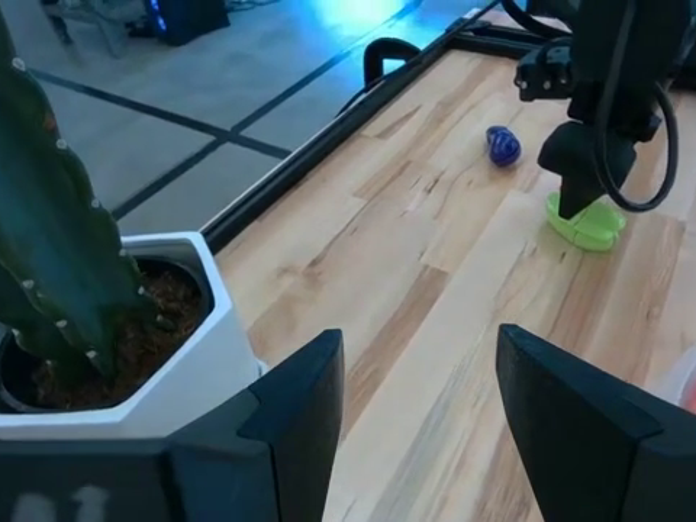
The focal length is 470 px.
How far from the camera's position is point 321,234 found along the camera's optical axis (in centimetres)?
50.6

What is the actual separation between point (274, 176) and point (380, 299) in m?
0.224

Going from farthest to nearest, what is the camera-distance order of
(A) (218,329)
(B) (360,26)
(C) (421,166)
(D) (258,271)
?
(B) (360,26) > (C) (421,166) > (D) (258,271) > (A) (218,329)

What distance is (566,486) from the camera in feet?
0.238

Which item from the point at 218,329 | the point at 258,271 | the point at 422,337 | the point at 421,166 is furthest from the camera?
the point at 421,166

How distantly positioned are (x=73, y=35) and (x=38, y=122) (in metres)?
4.267

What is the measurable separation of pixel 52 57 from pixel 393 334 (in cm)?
389.1

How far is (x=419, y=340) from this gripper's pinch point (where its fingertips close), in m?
0.298

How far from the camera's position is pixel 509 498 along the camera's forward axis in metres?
0.305

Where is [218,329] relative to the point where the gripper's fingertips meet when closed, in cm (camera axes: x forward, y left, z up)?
(15.0, 8.6, -1.7)

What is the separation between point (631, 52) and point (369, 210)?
0.301 m

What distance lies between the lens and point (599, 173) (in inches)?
12.49

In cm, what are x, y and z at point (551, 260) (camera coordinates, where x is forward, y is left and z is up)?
(44.9, -20.0, 0.1)

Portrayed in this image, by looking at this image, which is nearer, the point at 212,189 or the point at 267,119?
the point at 212,189

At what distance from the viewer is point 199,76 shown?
9.604ft

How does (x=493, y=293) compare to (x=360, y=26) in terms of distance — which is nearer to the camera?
(x=493, y=293)

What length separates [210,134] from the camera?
241.9 cm

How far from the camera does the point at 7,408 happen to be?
0.245 m

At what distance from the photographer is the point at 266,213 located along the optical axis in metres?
0.539

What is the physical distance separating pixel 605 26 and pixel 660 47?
0.110 feet

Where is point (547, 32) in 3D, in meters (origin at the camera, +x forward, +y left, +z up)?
(0.759, -0.331, 0.379)

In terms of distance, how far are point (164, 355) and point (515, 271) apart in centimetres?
32.0

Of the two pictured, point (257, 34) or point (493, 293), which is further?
point (257, 34)

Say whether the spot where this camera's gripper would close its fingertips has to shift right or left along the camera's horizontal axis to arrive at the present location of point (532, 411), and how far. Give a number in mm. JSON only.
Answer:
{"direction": "right", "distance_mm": 17}

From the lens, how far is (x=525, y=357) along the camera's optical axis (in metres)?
0.086

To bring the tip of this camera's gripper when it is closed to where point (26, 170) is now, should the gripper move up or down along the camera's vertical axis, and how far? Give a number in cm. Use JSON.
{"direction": "up", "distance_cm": 5.5}

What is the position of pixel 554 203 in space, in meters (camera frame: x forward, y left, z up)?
(0.463, -0.209, 0.058)
